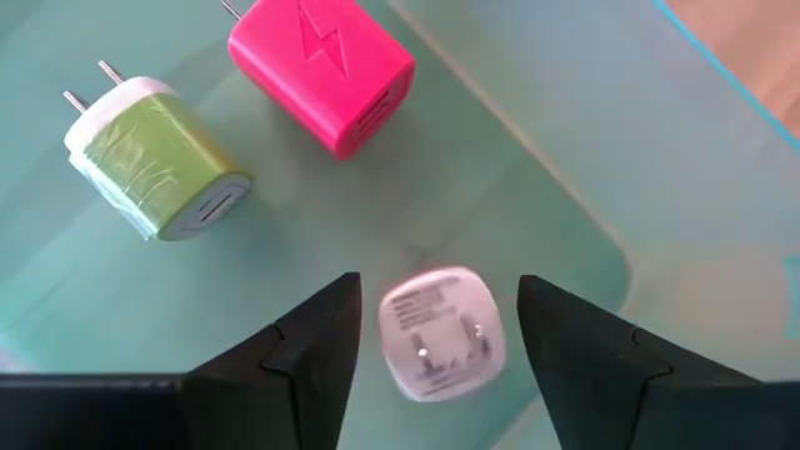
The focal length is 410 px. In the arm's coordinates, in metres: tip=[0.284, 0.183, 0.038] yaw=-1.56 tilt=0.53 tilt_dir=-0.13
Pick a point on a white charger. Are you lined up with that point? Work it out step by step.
White charger: pixel (436, 336)
Going straight down, the gripper lands at: (440, 299)
Gap right in the image ≈ -0.001 m
Gap up in the image ≈ -0.010 m
Image right, in the arm's axes = (cos(yaw), sin(yaw)) = (cos(-1.56), sin(-1.56)) = (0.011, -1.000)
Image up, in the arm's axes = (-sin(yaw), cos(yaw)) = (1.000, 0.011)
Move = gap right × image right + gap up × image up = -0.001 × (0.011, -1.000) + (-0.010) × (1.000, 0.011) = (-0.010, 0.001) m
Goal = tip + move = (0.284, 0.183) + (-0.010, 0.001) = (0.274, 0.184) m
Distance to move = √((-0.010)² + 0.001²) = 0.010 m
Lined up (within 0.02 m)? 0.010 < 0.02, so yes
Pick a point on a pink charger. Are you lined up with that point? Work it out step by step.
Pink charger: pixel (328, 68)
Going straight down, the gripper lands at: (440, 299)
Gap right in the image ≈ -0.030 m
Gap up in the image ≈ 0.060 m
Image right, in the arm's axes = (cos(yaw), sin(yaw)) = (cos(-1.56), sin(-1.56)) = (0.011, -1.000)
Image up, in the arm's axes = (-sin(yaw), cos(yaw)) = (1.000, 0.011)
Move = gap right × image right + gap up × image up = -0.030 × (0.011, -1.000) + 0.060 × (1.000, 0.011) = (0.060, 0.031) m
Goal = tip + move = (0.284, 0.183) + (0.060, 0.031) = (0.344, 0.214) m
Distance to move = √(0.060² + 0.031²) = 0.068 m
Lined up (within 0.02 m)? 0.068 ≥ 0.02, so no
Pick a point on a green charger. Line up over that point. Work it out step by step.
Green charger: pixel (156, 155)
Going straight down, the gripper lands at: (440, 299)
Gap right in the image ≈ -0.077 m
Gap up in the image ≈ 0.037 m
Image right, in the arm's axes = (cos(yaw), sin(yaw)) = (cos(-1.56), sin(-1.56)) = (0.011, -1.000)
Image up, in the arm's axes = (-sin(yaw), cos(yaw)) = (1.000, 0.011)
Move = gap right × image right + gap up × image up = -0.077 × (0.011, -1.000) + 0.037 × (1.000, 0.011) = (0.036, 0.077) m
Goal = tip + move = (0.284, 0.183) + (0.036, 0.077) = (0.320, 0.260) m
Distance to move = √(0.036² + 0.077²) = 0.085 m
Lined up to begin with (within 0.02 m)? 0.085 ≥ 0.02, so no
